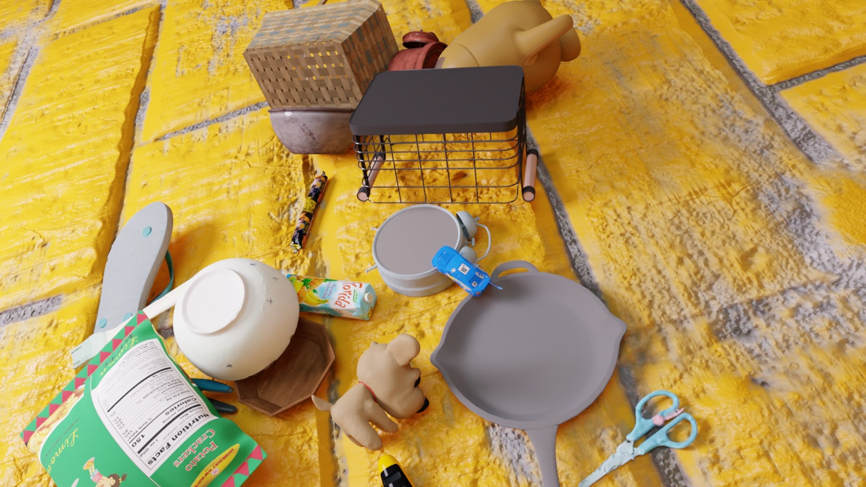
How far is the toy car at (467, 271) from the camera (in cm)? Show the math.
Edges: (441, 247), (499, 289)
Physical size ~ 8.2 cm
Apparent size = sqrt((499 - 441)**2 + (289 - 247)**2) = 72 px
Focal length ~ 620 px
Distance from the camera = focal length * physical size / apparent size = 620 * 8.2 / 72 = 70.6 cm
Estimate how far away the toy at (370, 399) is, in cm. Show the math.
Edges: (333, 421), (419, 344)
Physical size ~ 12.5 cm
Apparent size = sqrt((419 - 333)**2 + (421 - 344)**2) = 115 px
Distance from the camera = focal length * physical size / apparent size = 620 * 12.5 / 115 = 67.4 cm
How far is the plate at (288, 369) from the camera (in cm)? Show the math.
Edges: (244, 404), (324, 326)
Physical size ~ 13.6 cm
Apparent size = sqrt((324 - 244)**2 + (404 - 326)**2) = 112 px
Distance from the camera = focal length * physical size / apparent size = 620 * 13.6 / 112 = 75.3 cm
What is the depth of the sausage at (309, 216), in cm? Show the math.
Edges: (323, 171), (293, 251)
Physical size ~ 12.6 cm
Apparent size = sqrt((323 - 293)**2 + (251 - 171)**2) = 85 px
Distance from the camera = focal length * physical size / apparent size = 620 * 12.6 / 85 = 91.9 cm
